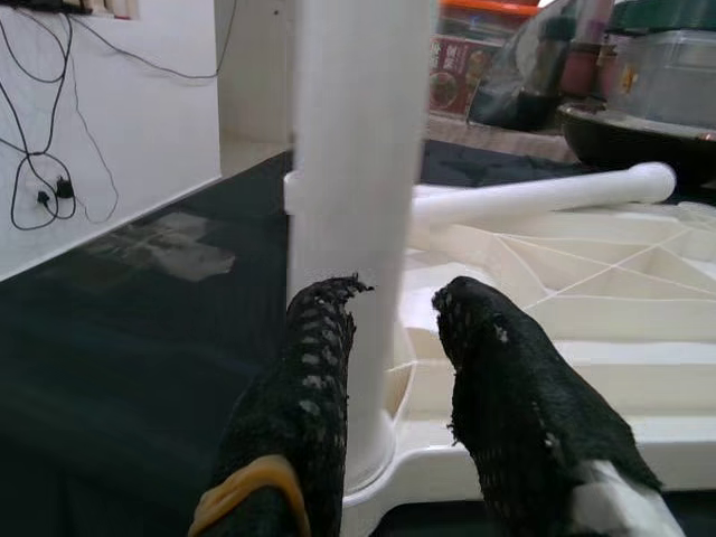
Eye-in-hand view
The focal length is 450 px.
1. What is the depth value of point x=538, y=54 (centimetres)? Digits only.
102.3
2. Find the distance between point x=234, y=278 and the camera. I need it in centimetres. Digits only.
34.5
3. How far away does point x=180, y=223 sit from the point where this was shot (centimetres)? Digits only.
42.0
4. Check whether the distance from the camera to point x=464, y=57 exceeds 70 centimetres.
yep
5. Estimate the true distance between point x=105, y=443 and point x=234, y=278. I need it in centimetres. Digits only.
15.9
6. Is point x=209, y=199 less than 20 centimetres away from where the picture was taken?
nope
